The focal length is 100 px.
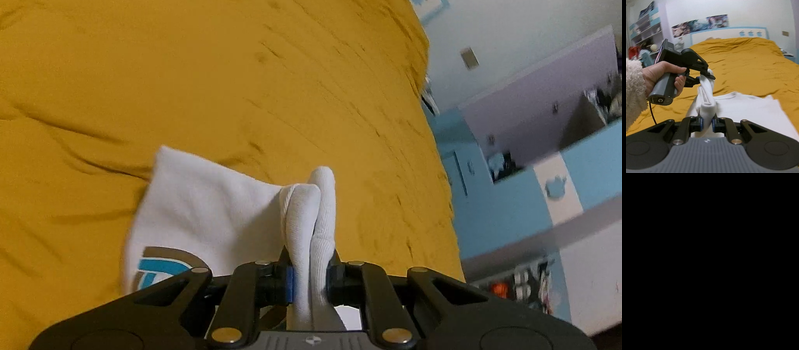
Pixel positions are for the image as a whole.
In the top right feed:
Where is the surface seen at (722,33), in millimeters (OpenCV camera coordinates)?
(215, -1098, 1861)

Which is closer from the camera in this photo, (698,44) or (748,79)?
(748,79)

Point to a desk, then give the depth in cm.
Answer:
[645,34], 202.4 cm

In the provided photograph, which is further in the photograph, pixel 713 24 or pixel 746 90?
pixel 713 24

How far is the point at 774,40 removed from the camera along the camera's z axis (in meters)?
1.617

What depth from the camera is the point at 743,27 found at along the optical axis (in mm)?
1696

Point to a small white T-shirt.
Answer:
(748, 109)

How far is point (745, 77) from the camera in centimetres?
61.0

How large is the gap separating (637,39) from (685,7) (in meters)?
1.686

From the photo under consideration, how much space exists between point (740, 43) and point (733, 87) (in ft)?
4.426

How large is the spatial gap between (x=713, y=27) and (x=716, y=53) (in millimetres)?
866

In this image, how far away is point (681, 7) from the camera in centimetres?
175.0

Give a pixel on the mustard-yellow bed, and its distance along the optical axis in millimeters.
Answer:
(755, 64), 813 millimeters

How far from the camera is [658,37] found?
2040 mm

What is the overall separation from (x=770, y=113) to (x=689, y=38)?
225.8 centimetres

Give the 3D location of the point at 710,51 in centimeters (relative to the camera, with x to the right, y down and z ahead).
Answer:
(-3.8, -57.1, 157.6)

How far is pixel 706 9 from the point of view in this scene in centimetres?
170.4

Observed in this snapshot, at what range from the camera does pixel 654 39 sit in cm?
212.6

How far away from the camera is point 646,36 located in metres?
2.057

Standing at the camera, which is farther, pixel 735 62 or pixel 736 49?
pixel 736 49
